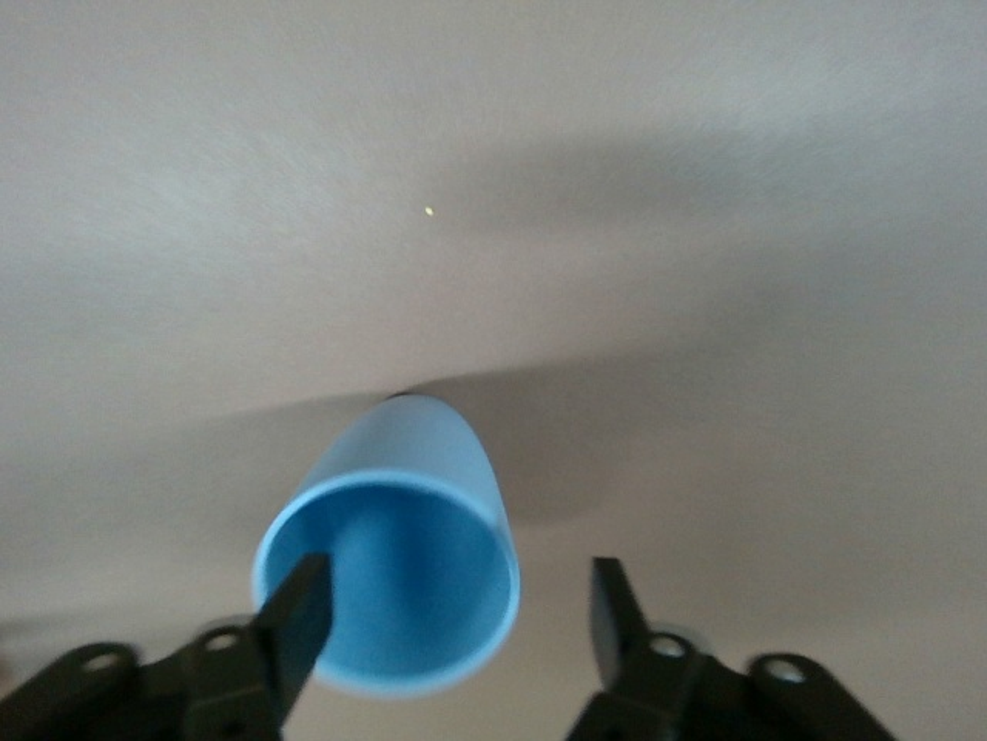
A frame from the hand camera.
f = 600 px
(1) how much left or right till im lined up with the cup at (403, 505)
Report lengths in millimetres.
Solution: 34 mm left.
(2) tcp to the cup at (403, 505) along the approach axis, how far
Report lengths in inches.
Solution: 4.3 in.
